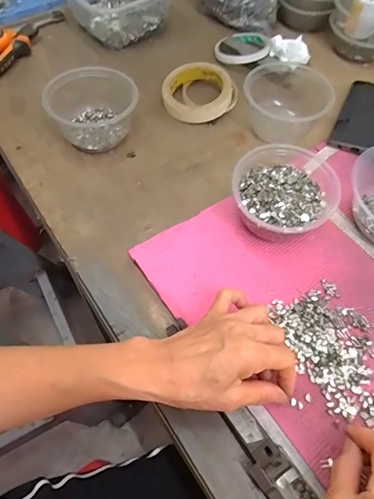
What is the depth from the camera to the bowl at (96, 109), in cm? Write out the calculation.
Opposite edges: (41, 99), (138, 99)
Actual span parallel to the image plane ≈ 12.8 cm
Span in pixels = 138 − 41 = 97 px
Focal length ≈ 390 px
Distance = focal length × actual span ÷ span in pixels = 390 × 12.8 ÷ 97 = 51.5 cm
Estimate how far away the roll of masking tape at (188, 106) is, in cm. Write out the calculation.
Opposite edges: (161, 92), (232, 92)
Actual span parallel to the image plane ≈ 10.4 cm
Span in pixels = 232 − 161 = 71 px
Distance = focal length × actual span ÷ span in pixels = 390 × 10.4 ÷ 71 = 57.1 cm
